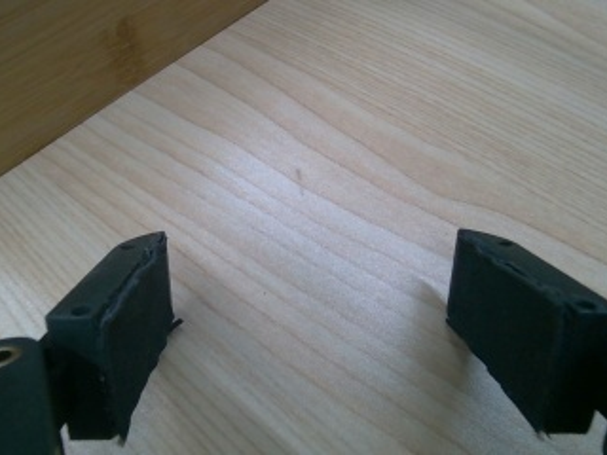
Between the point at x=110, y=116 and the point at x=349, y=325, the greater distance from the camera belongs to the point at x=110, y=116.
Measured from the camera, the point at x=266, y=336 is 10 cm away.
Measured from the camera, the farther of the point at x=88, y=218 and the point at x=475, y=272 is the point at x=88, y=218.
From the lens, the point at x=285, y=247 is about 11 cm away.
